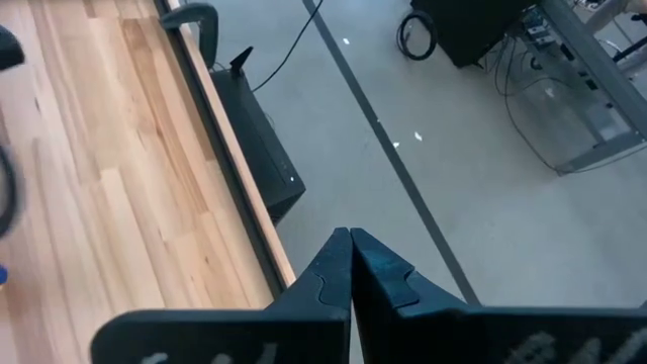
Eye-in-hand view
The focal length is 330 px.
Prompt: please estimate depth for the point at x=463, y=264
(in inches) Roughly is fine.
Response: 65 inches.

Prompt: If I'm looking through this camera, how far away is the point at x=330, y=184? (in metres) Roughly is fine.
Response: 1.57 metres.

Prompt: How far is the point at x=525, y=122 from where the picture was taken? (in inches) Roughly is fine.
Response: 90 inches.

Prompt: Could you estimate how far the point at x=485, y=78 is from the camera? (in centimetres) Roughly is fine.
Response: 232 centimetres.

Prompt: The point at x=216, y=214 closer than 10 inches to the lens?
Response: No.

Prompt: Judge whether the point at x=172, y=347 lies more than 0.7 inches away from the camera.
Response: Yes.

